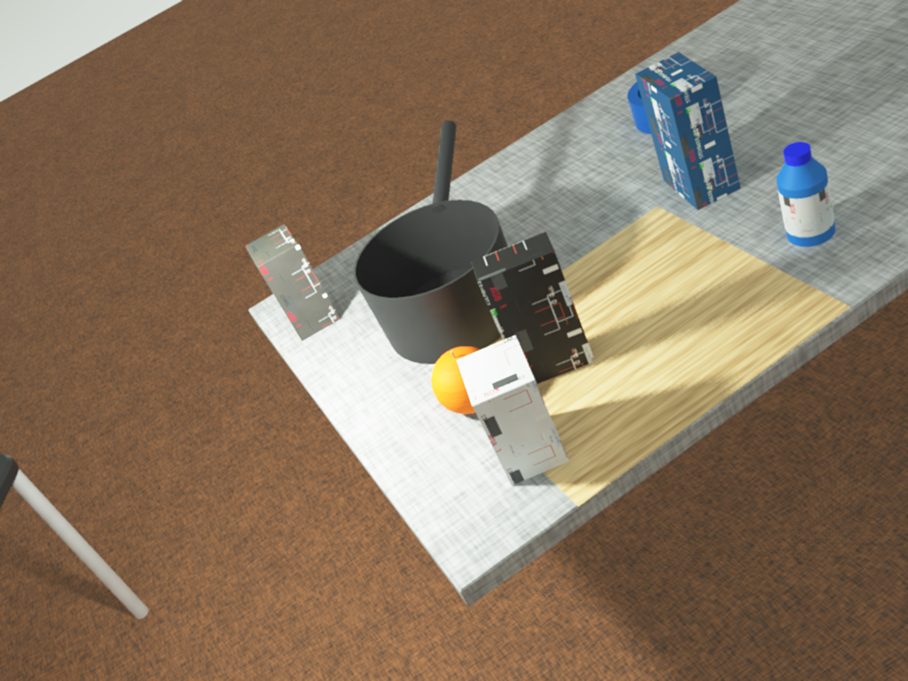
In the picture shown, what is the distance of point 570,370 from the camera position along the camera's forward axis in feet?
4.015

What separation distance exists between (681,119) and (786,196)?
170 mm

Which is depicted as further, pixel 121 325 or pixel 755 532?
pixel 121 325

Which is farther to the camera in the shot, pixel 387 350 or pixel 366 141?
pixel 366 141

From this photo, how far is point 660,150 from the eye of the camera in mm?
1399

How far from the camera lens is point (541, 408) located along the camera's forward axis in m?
1.066

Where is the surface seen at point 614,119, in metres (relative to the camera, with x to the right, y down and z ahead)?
(0.253, -0.348, 1.621)

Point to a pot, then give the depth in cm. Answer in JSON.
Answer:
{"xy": [429, 264], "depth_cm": 144.9}

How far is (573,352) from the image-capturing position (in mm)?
1208

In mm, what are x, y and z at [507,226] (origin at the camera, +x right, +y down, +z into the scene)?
(78, -166, 1503)

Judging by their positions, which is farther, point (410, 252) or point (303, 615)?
point (303, 615)

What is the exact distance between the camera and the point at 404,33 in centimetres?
380.8

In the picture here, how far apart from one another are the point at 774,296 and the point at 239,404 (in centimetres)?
154.9

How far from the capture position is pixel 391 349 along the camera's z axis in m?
1.382

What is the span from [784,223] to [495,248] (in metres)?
0.352

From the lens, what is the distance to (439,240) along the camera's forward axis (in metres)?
1.429

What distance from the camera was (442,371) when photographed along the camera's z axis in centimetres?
119.7

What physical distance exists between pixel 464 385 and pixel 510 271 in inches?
5.78
